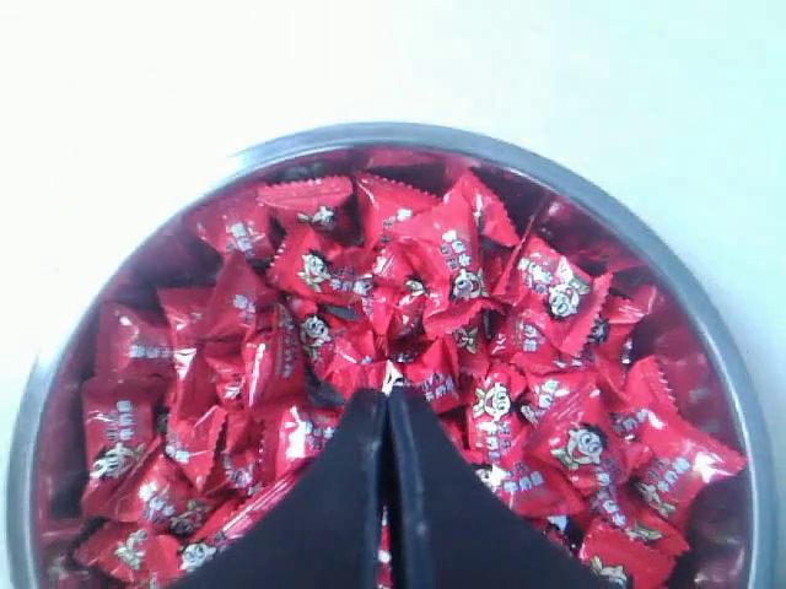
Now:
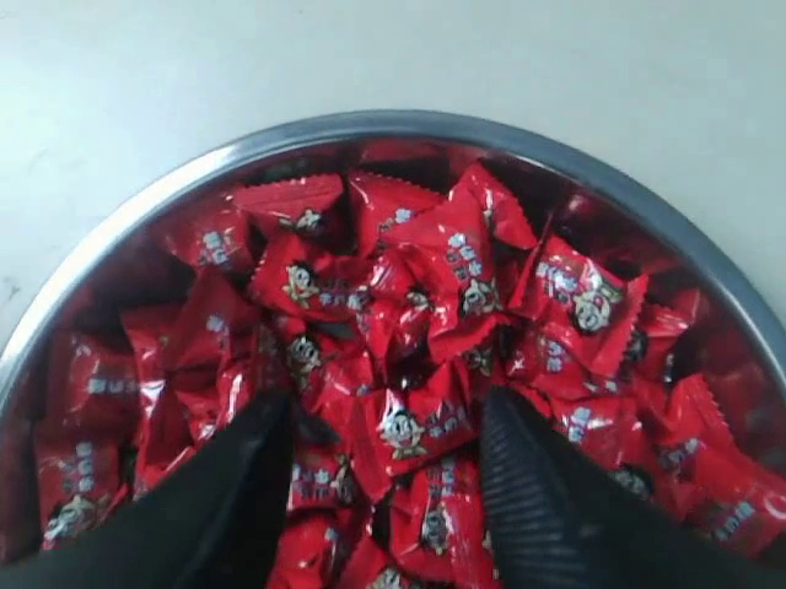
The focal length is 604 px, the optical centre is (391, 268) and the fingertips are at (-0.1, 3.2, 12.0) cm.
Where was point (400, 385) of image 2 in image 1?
[399, 358]
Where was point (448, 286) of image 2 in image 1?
[442, 274]
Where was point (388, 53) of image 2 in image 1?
[392, 72]
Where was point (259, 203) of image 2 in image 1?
[280, 199]
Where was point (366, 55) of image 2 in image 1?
[373, 73]
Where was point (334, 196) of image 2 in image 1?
[345, 196]
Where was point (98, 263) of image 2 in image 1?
[141, 246]
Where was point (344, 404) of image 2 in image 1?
[351, 371]
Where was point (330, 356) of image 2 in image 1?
[339, 332]
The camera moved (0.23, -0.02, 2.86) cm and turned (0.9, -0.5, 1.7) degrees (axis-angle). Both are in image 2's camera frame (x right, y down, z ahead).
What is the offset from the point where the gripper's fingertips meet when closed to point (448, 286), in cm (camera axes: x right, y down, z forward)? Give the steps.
In image 1: (442, 274)
Lens distortion: small
Without the rotation = (442, 274) rotated by (-0.9, 0.5, -1.7) degrees = (448, 282)
Shift in y = 282 - 286 = -4 px, too small to triangulate
Estimated depth ≈ 17.2 cm
Right of the camera = (x - centre x) × depth / focal length = (448 - 391) × 17.2 / 604 = 1.6 cm
Down from the camera = (y - centre y) × depth / focal length = (286 - 268) × 17.2 / 604 = 0.5 cm
Offset = (right, down, depth) - fingertips = (1.6, 0.5, 17.2) - (-0.1, 3.2, 12.0) = (1.7, -2.7, 5.2) cm
Between the fingers? no
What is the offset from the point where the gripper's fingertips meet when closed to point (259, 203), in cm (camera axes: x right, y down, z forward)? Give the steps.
In image 1: (280, 199)
Lens distortion: small
Without the rotation = (280, 199) rotated by (-0.9, 0.5, -1.7) degrees = (284, 212)
Shift in x = 284 - 259 = 25 px
Pixels from centre = 284 - 391 = -107 px
Depth = (focal length × move right - pixels from centre × move ahead) / shift = (604 × 0.23 - (-107) × 2.86) / 25 = (138.92 - (-306.02)) / 25 = 444.94 / 25 = 17.8 cm
Right of the camera = (x - centre x) × depth / focal length = (259 - 391) × 17.8 / 604 = -3.9 cm
Down from the camera = (y - centre y) × depth / focal length = (203 - 268) × 17.8 / 604 = -1.9 cm
Offset = (right, down, depth) - fingertips = (-3.9, -1.9, 17.8) - (-0.1, 3.2, 12.0) = (-3.8, -5.1, 5.8) cm
Between the fingers? no
